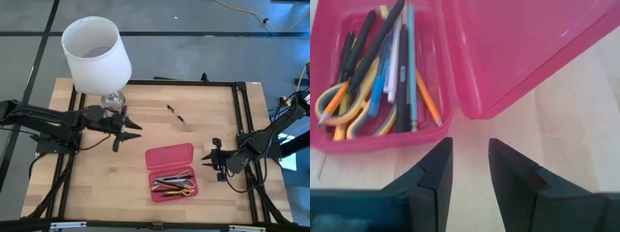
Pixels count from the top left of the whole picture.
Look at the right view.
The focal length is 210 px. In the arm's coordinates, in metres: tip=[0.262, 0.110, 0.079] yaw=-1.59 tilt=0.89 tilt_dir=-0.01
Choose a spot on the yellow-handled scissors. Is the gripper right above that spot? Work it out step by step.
Yellow-handled scissors: pixel (351, 110)
Going straight down, the gripper lands at: (463, 188)
Gap right in the picture ~ -0.105 m
Gap up in the picture ~ 0.064 m
Picture right, in the arm's axes = (cos(yaw), sin(yaw)) = (cos(-1.59), sin(-1.59)) = (-0.019, -1.000)
Picture up, in the arm's axes = (-sin(yaw), cos(yaw)) = (1.000, -0.019)
Move = gap right * picture right + gap up * picture up = -0.105 * (-0.019, -1.000) + 0.064 * (1.000, -0.019) = (0.066, 0.104) m
Goal = tip + move = (0.262, 0.110) + (0.066, 0.104) = (0.328, 0.214) m
Distance to move = sqrt(0.066**2 + 0.104**2) = 0.123 m
Lined up (within 0.02 m)? 0.123 >= 0.02, so no
